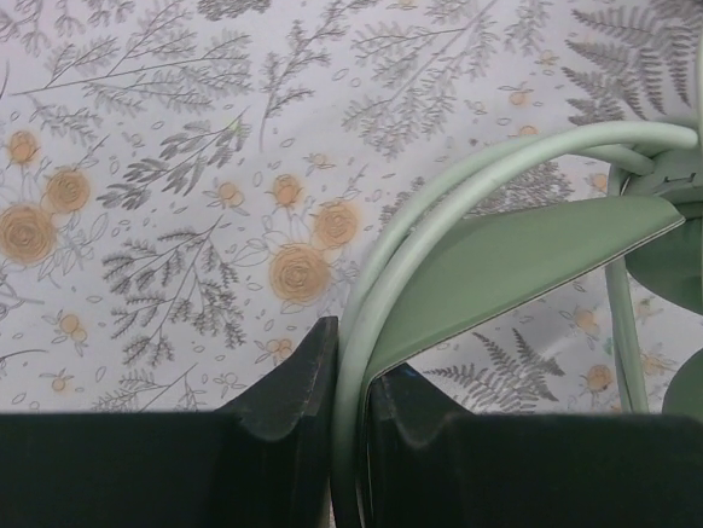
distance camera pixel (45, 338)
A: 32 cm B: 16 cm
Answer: A: 32 cm
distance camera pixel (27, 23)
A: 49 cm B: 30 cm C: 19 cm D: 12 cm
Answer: B: 30 cm
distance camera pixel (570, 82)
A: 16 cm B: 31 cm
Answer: B: 31 cm
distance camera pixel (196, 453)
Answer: 3 cm
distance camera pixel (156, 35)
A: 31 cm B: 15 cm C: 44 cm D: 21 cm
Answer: A: 31 cm
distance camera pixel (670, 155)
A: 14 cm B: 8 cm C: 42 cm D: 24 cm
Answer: A: 14 cm
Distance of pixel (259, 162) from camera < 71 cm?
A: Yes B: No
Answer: A: Yes
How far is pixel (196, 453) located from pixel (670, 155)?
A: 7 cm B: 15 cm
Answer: B: 15 cm
